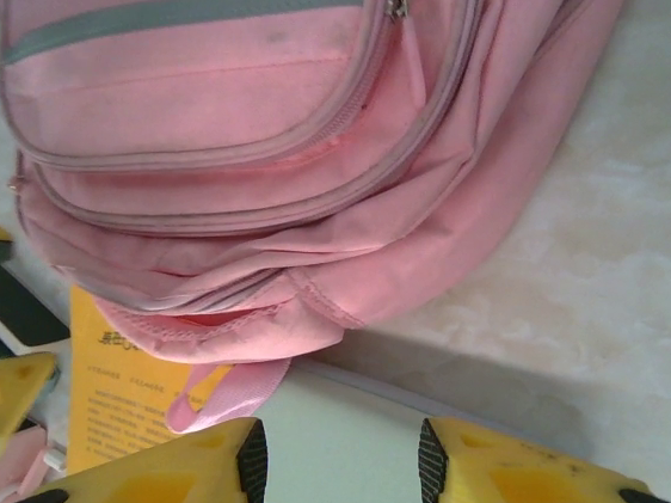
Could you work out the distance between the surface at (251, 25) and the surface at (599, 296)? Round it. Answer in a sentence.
The estimated distance from the surface at (599, 296) to the surface at (251, 25) is 7 in.
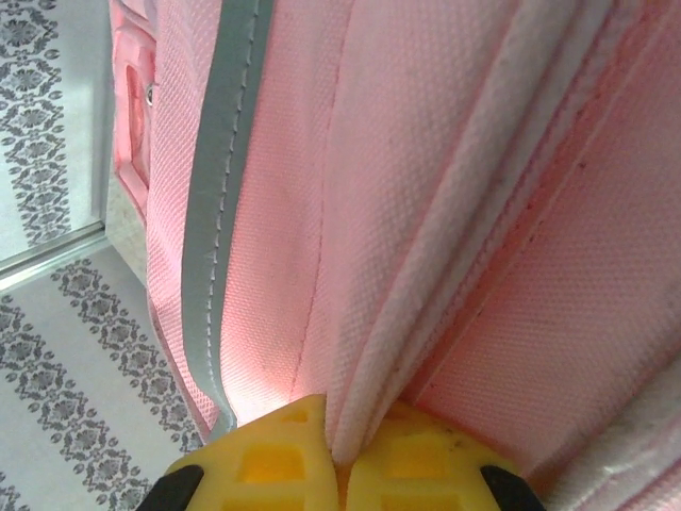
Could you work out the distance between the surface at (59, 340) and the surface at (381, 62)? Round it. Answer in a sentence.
The estimated distance from the surface at (381, 62) to the surface at (59, 340) is 33 in.
